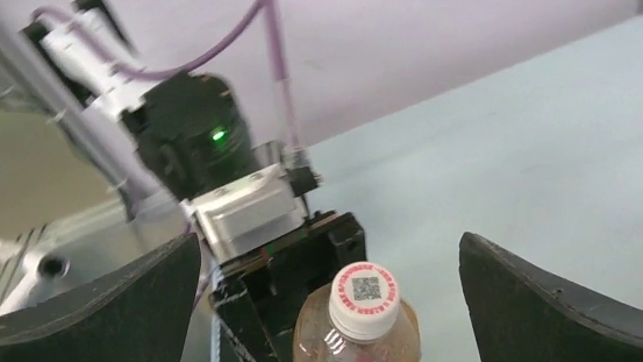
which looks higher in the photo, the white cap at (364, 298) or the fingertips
The fingertips are higher in the photo.
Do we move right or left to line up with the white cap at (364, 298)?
Right, that's it.
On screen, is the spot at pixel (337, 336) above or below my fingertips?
The spot at pixel (337, 336) appears below the fingertips in the photo.
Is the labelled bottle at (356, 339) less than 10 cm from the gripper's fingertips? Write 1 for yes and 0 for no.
1
